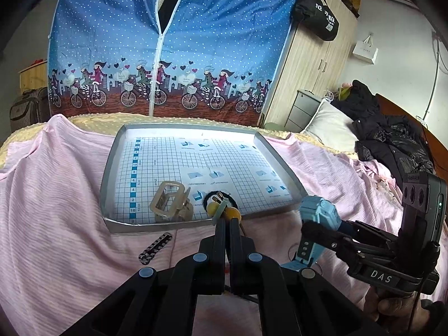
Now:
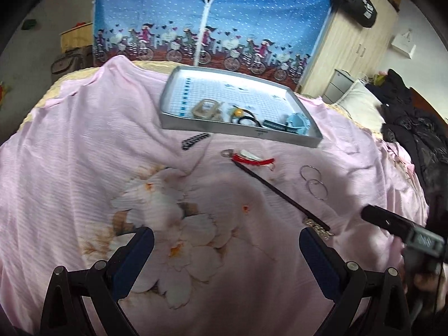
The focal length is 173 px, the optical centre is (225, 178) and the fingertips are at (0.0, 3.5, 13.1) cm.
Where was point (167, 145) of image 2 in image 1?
[122, 264]
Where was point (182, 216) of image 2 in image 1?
out of view
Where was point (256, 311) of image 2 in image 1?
out of view
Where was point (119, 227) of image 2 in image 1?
out of view
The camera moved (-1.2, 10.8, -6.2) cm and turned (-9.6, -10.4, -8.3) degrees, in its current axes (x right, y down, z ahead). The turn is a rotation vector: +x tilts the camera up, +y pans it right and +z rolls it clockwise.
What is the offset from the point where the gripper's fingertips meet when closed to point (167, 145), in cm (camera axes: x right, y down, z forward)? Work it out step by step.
In image 1: (122, 264)
Lens distortion: too large to triangulate
Depth ~ 25.5 cm
Right of the camera ~ -8.9 cm
Down from the camera ~ -5.2 cm
Offset = (right, down, depth) - fingertips = (-8.9, -5.2, 25.5) - (0.0, 3.5, 13.1) = (-8.9, -8.7, 12.4) cm
Is that point where the fingertips would close? no
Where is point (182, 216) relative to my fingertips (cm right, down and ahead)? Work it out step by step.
In image 1: out of view, so can't triangulate
Depth ~ 14.8 cm
Right of the camera ~ -3.8 cm
Down from the camera ~ 3.4 cm
Offset = (right, down, depth) - fingertips = (-3.8, 3.4, 14.8) - (0.0, 3.5, 13.1) = (-3.8, -0.1, 1.7) cm
Is that point where the fingertips would close? no
